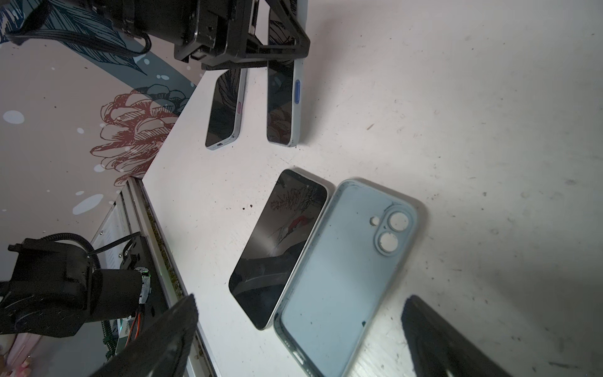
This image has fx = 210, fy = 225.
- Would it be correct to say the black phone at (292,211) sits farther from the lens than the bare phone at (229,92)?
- No.
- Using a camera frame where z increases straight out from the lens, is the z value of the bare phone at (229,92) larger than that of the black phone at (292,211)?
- Yes.
